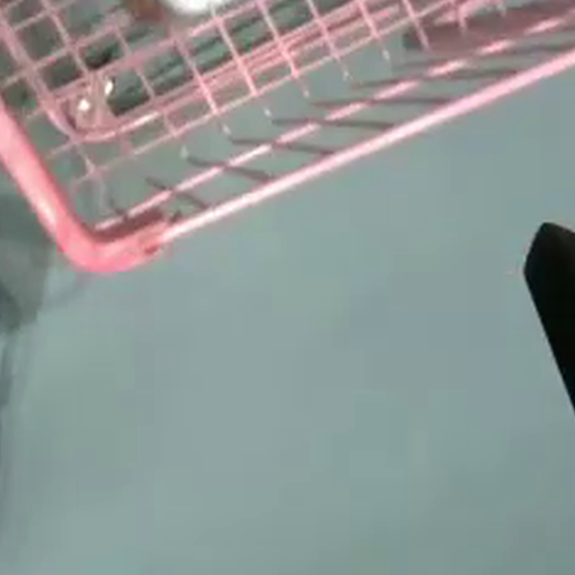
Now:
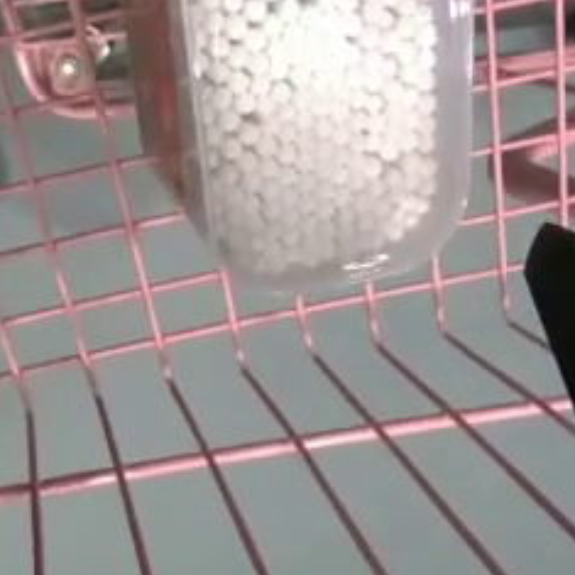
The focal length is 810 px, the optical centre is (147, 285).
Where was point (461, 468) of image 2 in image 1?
[530, 365]
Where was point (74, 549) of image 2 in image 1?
[215, 546]
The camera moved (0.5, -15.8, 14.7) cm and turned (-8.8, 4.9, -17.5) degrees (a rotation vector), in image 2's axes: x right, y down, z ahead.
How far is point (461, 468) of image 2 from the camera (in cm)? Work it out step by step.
Same point in image 1: (530, 365)
Lens distortion: small
Corrected for the turn = (530, 365) rotated by (8.8, -4.9, 17.5) degrees = (424, 338)
Parallax in y = 338 - 468 = -130 px
Pixels from centre = 338 - 285 = 53 px
Depth = (focal length · move down - pixels from centre · move ahead) / parallax = (810 · (-15.8) - 53 · 14.7) / (-130) = (-12798 - 779.1) / (-130) = -13577.1 / (-130) = 104.4 cm
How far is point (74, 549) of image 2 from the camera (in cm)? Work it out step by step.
Same point in image 1: (215, 546)
Lens distortion: small
Corrected for the turn = (215, 546) rotated by (8.8, -4.9, 17.5) degrees = (85, 414)
Parallax in y = 414 - 549 = -135 px
Pixels from centre = 414 - 285 = 129 px
Depth = (focal length · move down - pixels from centre · move ahead) / parallax = (810 · (-15.8) - 129 · 14.7) / (-135) = (-12798 - 1896.3) / (-135) = -14694.3 / (-135) = 108.8 cm
